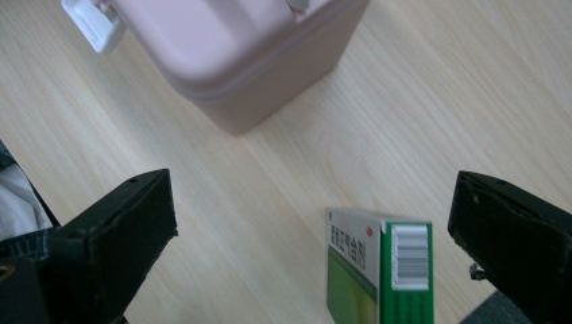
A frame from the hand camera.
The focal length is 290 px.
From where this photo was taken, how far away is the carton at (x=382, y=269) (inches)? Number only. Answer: 5.7
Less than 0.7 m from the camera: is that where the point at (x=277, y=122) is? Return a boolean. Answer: True
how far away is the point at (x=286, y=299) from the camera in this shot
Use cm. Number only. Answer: 28.0
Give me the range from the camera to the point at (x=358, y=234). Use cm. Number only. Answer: 18.6
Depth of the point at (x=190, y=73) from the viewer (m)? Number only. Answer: 0.147
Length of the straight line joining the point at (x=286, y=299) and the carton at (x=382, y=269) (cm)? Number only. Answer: 16.3
